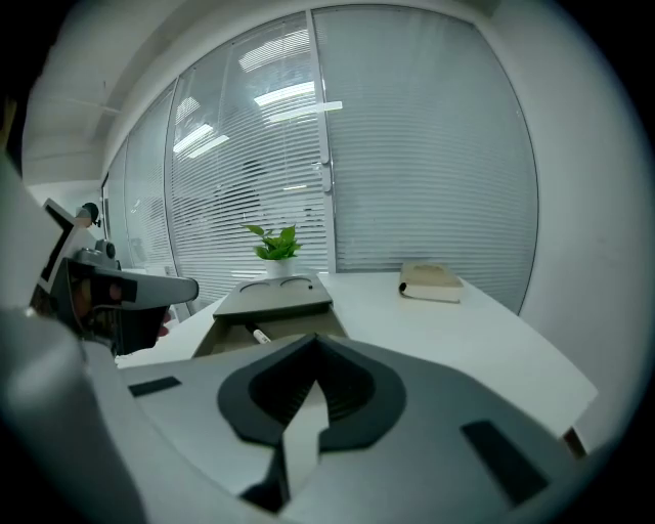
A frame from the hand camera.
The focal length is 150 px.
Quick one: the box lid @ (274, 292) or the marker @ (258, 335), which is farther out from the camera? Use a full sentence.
Of the marker @ (258, 335) and the box lid @ (274, 292), the more remote from the camera is the box lid.

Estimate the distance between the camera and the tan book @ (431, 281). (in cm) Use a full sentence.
In camera coordinates, the tan book @ (431, 281) has a depth of 34.5 centimeters.

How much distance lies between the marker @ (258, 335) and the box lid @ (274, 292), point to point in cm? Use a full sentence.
The box lid @ (274, 292) lies at a distance from the marker @ (258, 335) of about 12.1 centimeters.

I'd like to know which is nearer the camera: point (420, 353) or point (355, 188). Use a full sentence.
In the depth comparison of point (420, 353) and point (355, 188), the closer one is point (420, 353).

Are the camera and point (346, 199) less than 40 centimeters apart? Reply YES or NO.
NO

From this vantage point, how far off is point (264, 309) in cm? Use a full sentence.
By my estimate, point (264, 309) is 27.4 centimeters from the camera.

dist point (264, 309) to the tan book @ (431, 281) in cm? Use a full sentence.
The distance from point (264, 309) to the tan book @ (431, 281) is 39.5 centimeters.

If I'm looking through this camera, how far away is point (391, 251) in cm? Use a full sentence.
From where the picture was taken, point (391, 251) is about 57.4 centimeters away.

